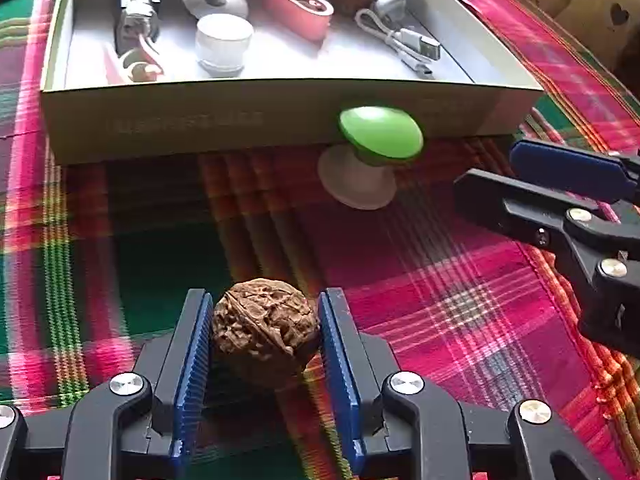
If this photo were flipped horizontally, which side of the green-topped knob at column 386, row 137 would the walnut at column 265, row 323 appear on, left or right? right
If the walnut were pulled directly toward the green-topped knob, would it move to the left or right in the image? right
